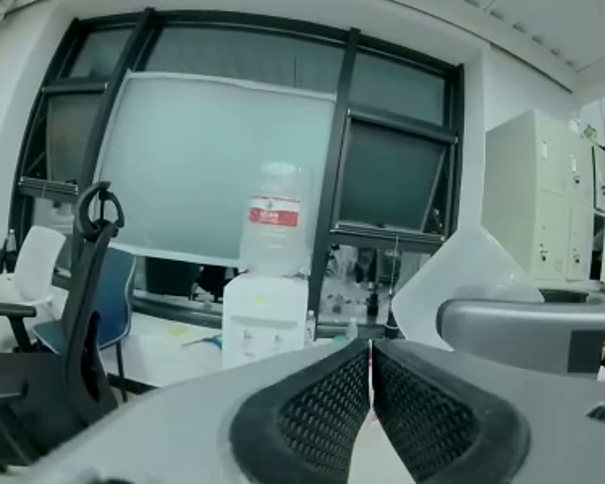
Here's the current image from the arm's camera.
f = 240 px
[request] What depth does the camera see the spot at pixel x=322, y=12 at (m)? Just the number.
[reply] 1.33
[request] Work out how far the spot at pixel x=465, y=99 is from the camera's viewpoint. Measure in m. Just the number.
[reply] 1.41
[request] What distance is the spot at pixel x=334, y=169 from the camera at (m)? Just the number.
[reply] 1.47
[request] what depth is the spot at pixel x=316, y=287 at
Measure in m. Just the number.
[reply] 1.51
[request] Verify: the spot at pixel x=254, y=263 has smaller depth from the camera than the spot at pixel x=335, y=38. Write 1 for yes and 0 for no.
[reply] 1
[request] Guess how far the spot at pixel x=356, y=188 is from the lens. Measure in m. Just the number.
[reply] 1.70
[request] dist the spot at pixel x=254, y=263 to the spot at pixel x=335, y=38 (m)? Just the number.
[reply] 1.77
